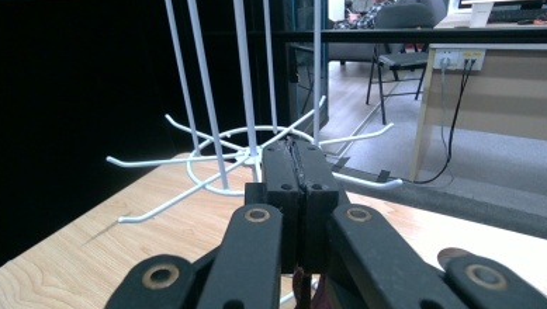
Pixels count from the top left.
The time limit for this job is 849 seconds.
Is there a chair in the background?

Yes, there is a dark chair in the background.

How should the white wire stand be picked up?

Gently grip one of its thin bars.

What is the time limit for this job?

849 seconds

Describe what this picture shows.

A black gripper reaches over a wood-grain tabletop toward a white wire rack with upright rods and curved prongs, with an office-like room behind it.

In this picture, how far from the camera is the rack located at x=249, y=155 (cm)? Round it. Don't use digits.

twenty-three centimetres

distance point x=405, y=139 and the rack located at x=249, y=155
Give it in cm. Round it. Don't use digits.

one hundred ninety-eight centimetres

